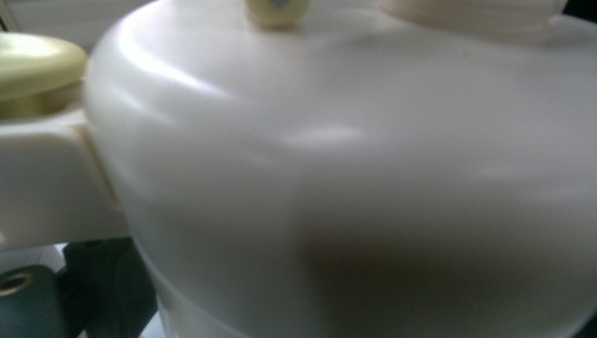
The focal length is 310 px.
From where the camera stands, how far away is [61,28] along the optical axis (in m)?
1.085

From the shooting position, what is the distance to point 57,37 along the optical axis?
3.564 ft
